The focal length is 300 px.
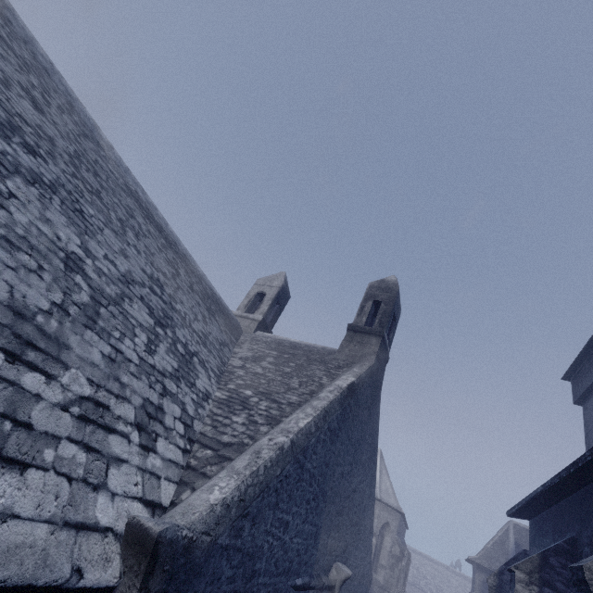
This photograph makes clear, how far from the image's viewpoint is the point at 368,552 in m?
11.0

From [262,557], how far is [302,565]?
2567 millimetres

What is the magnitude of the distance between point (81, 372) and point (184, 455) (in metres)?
1.95

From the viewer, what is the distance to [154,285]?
606 centimetres

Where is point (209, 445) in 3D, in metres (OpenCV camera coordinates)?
(-1.35, 2.31, 4.61)

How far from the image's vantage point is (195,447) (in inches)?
178

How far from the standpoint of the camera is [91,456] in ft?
9.01

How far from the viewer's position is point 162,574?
246cm

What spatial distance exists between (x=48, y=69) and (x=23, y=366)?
302 inches

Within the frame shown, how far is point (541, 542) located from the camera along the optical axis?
9375 millimetres

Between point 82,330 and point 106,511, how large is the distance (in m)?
1.89

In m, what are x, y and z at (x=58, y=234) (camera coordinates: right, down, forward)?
(-3.09, -0.80, 3.86)

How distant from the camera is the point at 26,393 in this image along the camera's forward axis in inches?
96.2

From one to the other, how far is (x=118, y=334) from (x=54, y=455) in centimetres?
187

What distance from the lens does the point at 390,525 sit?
82.3ft

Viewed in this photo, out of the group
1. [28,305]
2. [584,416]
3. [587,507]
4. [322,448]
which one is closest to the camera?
[28,305]

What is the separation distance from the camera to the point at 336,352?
10.2 m

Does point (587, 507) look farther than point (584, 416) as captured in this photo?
No

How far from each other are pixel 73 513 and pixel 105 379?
1.38 m

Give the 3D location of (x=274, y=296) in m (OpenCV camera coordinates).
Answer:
(-1.05, 0.02, 14.32)

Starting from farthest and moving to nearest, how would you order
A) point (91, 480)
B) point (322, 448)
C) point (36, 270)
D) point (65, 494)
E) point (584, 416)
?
point (584, 416) > point (322, 448) > point (36, 270) > point (91, 480) > point (65, 494)

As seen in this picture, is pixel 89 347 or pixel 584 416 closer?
pixel 89 347

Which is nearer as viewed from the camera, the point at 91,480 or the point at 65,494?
the point at 65,494
